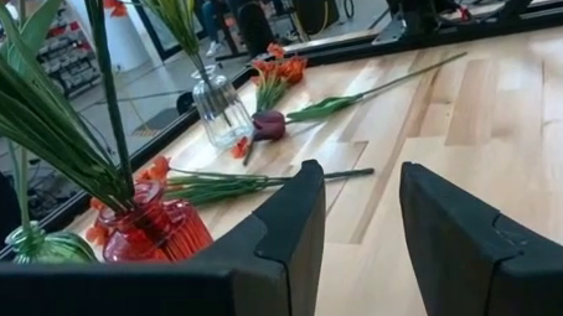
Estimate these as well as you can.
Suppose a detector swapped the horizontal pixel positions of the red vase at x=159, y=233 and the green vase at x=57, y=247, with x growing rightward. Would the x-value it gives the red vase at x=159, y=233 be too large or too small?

too small

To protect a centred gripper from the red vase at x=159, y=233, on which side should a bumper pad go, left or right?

left

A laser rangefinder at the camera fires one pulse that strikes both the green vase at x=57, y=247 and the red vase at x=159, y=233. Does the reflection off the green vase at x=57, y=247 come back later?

yes

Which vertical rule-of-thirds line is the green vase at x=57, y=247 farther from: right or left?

right

